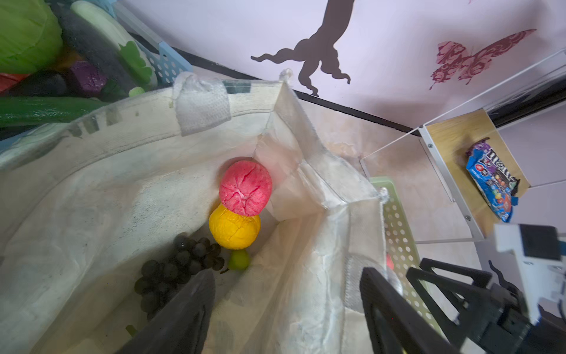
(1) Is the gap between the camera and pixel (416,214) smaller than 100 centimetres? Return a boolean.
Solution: true
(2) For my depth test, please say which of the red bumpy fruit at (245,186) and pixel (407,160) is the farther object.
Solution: pixel (407,160)
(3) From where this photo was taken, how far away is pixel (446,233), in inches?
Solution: approx. 21.3 inches
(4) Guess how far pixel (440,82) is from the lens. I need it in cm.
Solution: approx. 52.4 centimetres
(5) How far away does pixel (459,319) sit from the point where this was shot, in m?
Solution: approx. 0.216 metres
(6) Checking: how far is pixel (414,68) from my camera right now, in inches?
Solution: approx. 19.0 inches
